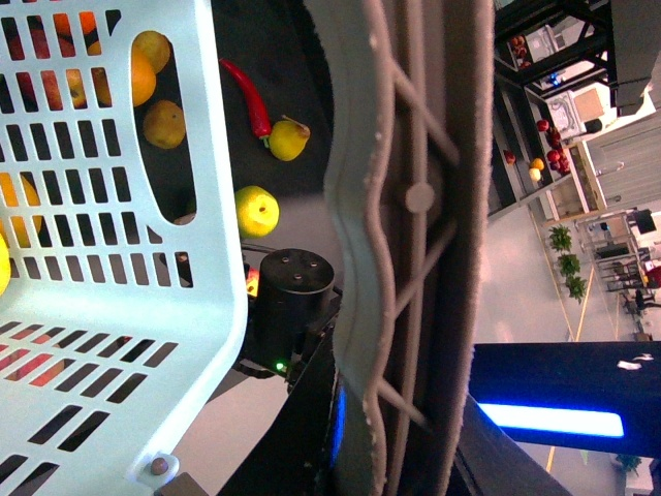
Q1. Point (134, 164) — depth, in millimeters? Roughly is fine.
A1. 246 mm

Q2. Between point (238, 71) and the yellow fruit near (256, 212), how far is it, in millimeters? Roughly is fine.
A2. 289 mm

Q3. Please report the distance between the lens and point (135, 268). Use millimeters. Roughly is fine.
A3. 272 mm

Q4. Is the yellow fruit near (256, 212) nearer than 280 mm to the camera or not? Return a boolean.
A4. false

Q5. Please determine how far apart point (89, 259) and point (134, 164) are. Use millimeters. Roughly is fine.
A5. 75 mm

